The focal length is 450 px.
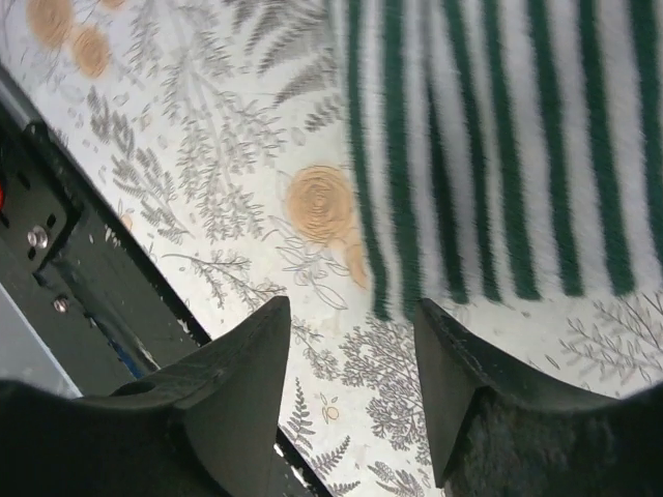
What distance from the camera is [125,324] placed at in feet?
1.01

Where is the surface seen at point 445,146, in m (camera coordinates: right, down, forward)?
(0.046, -0.041, 0.180)

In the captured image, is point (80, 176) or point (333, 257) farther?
point (80, 176)

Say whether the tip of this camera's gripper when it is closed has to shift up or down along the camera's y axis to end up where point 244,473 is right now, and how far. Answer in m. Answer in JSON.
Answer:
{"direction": "down", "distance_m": 0.026}

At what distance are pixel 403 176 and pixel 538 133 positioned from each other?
5.5 cm

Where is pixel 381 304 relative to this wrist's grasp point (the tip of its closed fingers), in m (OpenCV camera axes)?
(0.019, 0.009, 0.074)

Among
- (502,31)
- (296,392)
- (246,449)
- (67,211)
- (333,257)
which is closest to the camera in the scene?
(246,449)

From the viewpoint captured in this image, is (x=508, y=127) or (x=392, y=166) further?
(x=392, y=166)

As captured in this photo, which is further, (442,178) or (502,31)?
(442,178)

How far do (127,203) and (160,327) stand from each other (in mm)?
82

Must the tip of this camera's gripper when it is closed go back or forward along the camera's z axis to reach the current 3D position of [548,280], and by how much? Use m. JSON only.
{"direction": "forward", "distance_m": 0.021}

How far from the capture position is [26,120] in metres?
0.31

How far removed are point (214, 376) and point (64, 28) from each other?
292 mm

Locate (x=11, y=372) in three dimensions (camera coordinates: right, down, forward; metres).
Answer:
(-0.258, 0.100, 0.371)

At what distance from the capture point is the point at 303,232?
0.24 metres

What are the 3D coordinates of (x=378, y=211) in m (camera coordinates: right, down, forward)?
(0.021, -0.016, 0.202)

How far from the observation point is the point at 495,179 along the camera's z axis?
17.5 centimetres

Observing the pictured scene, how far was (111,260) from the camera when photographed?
0.990ft

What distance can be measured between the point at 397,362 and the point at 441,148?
0.11m

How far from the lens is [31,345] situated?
1.158ft

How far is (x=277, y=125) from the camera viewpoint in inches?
9.20

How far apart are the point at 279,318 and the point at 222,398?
5.1 centimetres

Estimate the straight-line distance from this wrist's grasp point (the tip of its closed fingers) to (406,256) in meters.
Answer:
0.06

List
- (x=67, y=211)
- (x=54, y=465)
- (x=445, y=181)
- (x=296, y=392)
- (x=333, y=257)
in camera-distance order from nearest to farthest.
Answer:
(x=54, y=465), (x=445, y=181), (x=333, y=257), (x=296, y=392), (x=67, y=211)

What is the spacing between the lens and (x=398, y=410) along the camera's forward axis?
9.22 inches

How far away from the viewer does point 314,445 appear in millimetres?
261

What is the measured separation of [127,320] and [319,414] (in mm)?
146
